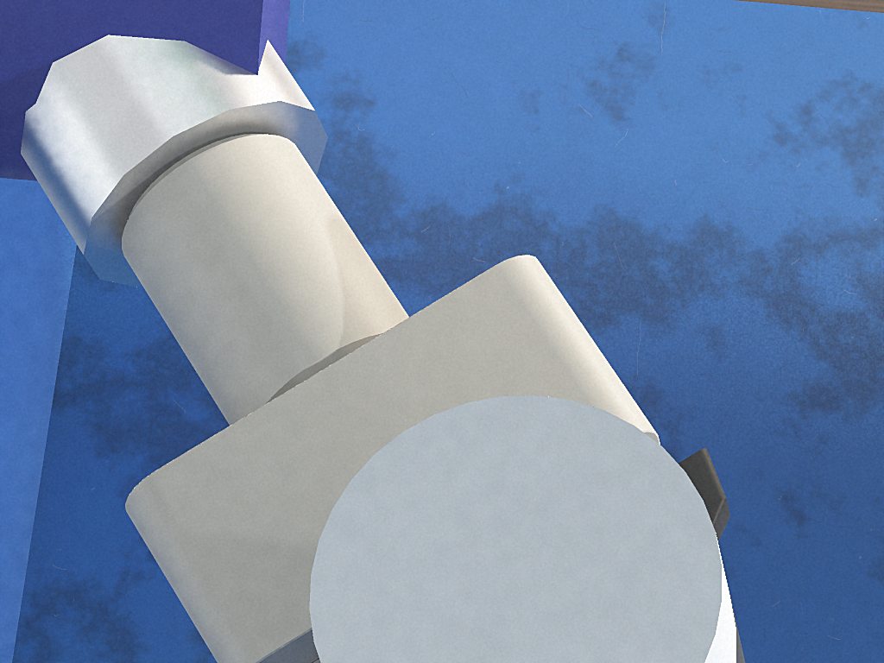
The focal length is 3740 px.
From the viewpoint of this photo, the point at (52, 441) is 200 cm away.
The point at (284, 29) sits 108 cm from the camera.
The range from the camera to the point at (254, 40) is 99 cm.
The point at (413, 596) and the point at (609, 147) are 131 cm apart.
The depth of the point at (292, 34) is 212 cm.
